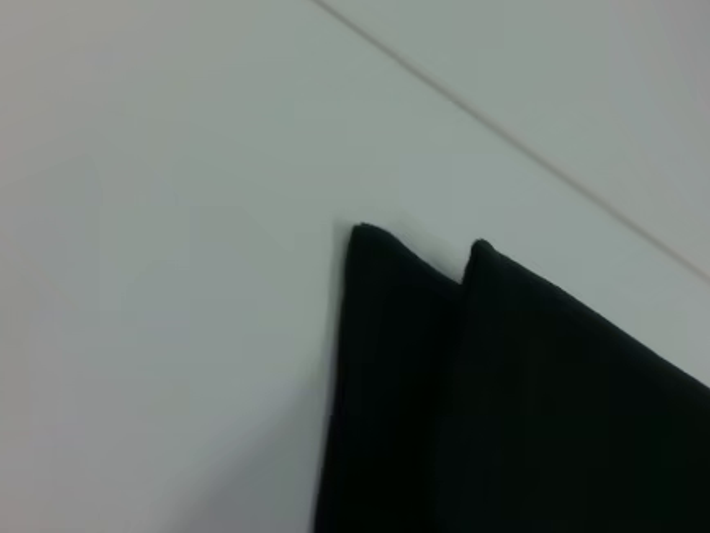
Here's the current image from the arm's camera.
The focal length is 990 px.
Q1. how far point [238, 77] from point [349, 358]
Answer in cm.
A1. Around 10.1 centimeters, point to point.

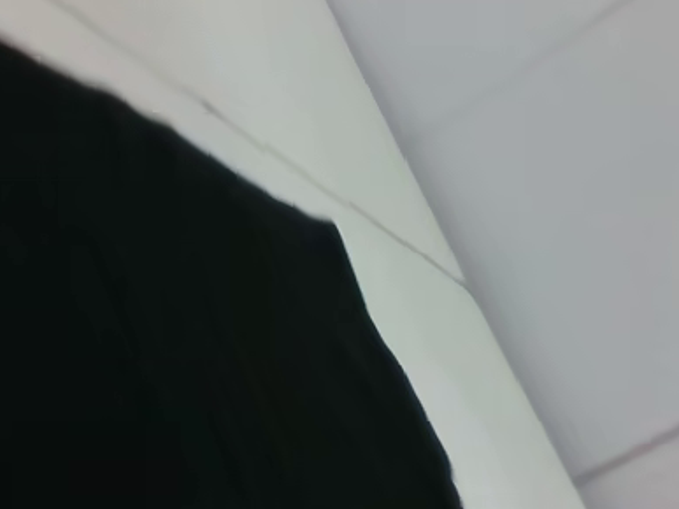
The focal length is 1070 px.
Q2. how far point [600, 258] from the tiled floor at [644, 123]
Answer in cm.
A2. Around 13.5 centimeters, point to point.

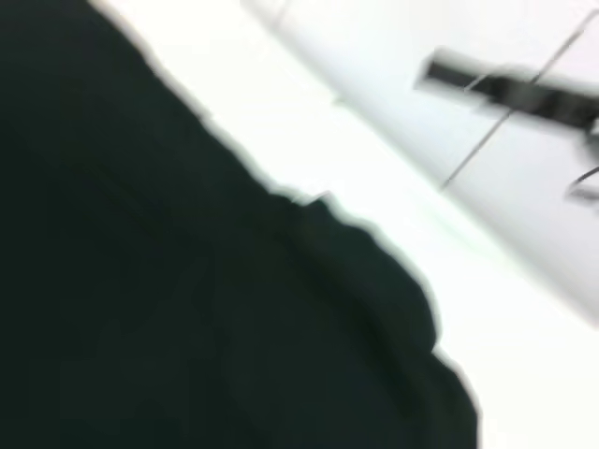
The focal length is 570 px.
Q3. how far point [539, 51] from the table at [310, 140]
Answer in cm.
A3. Around 32.7 centimeters, point to point.

